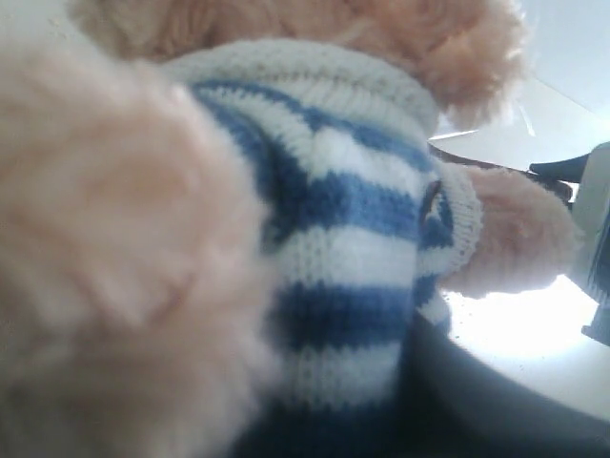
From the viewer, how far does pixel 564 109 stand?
125.2 centimetres

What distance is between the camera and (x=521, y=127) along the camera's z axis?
0.911 meters

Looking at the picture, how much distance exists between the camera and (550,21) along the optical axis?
3.160ft

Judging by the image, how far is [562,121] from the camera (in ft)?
3.815

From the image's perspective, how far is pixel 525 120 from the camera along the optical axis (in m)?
0.947

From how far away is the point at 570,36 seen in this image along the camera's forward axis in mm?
1036

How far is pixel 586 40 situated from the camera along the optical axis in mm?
1069

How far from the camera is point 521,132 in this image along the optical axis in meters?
0.898

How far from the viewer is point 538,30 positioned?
982 millimetres
